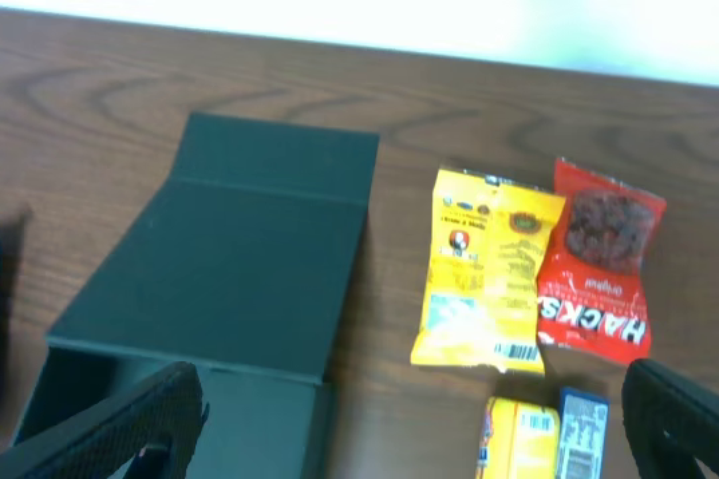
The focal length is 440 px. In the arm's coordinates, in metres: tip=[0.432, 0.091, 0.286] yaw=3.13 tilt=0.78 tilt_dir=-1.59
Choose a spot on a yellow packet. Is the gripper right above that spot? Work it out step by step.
Yellow packet: at (497, 216)
Where the gripper would land: (405, 393)
Gap right in the picture ≈ 0.080 m
Gap up in the picture ≈ 0.149 m
Picture right, in the arm's axes = (cos(yaw), sin(yaw)) = (cos(3.13), sin(3.13)) = (-1.000, 0.012)
Picture up, in the arm's axes = (-sin(yaw), cos(yaw)) = (-0.012, -1.000)
Move = gap right × picture right + gap up × picture up = 0.080 × (-1.000, 0.012) + 0.149 × (-0.012, -1.000) = (-0.082, -0.148) m
Target = tip + move = (0.432, 0.091) + (-0.082, -0.148) = (0.350, -0.057) m
Length of the move = √((-0.082)² + (-0.148)²) = 0.169 m
Lined up (within 0.02 m)? 0.169 ≥ 0.02, so no
